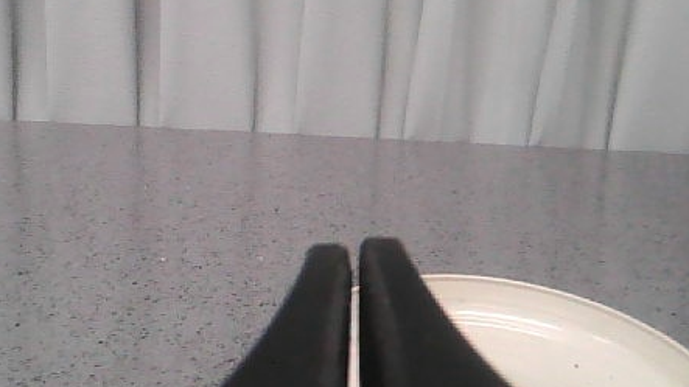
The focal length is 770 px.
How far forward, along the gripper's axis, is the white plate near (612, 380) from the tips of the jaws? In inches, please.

Something like 7.3 in.

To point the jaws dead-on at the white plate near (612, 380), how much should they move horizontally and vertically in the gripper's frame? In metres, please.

The alignment correction needed for the white plate near (612, 380) in the gripper frame is 0.124 m to the right and 0.184 m down.

